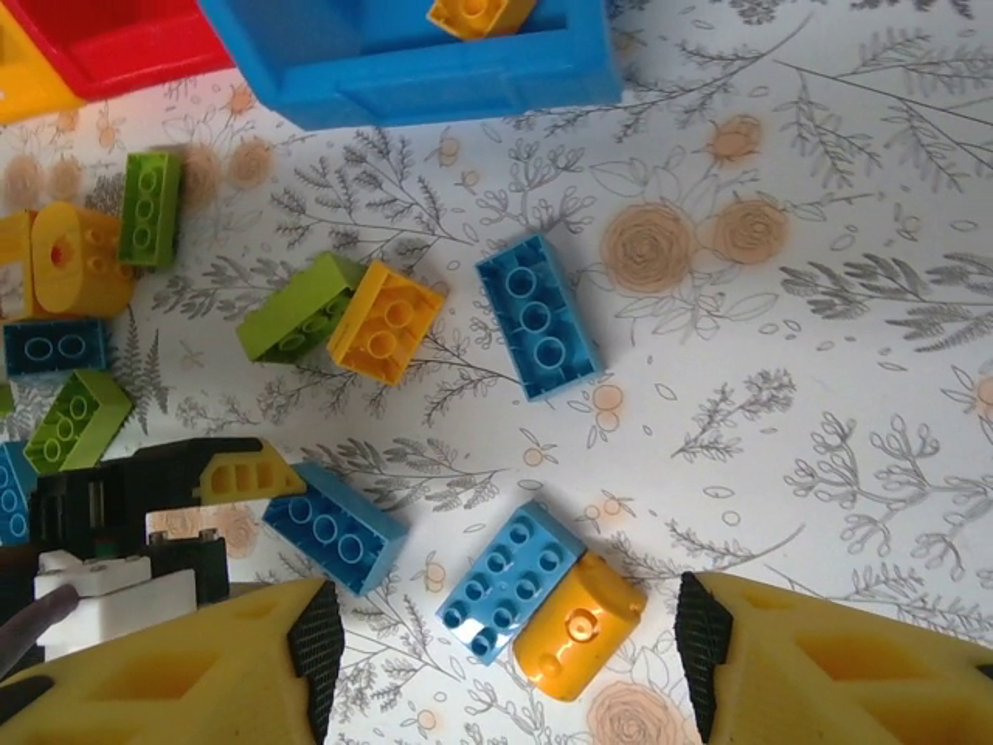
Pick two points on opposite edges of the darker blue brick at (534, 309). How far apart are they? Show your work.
True size ≈ 6.2 cm
Opposite edges: (509, 248), (566, 384)
Size in pixels = √((566 − 509)² + (384 − 248)²) = 147 px
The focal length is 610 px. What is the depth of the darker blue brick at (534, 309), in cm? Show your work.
Depth = focal length × true size / size in pixels = 610 × 6.2 / 147 = 25.7 cm
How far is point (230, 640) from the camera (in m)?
0.070
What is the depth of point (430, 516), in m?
0.286
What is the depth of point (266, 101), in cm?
25.8
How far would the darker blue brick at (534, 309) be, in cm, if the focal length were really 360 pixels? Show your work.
Depth = focal length × true size / size in pixels = 360 × 6.2 / 147 = 15.2 cm
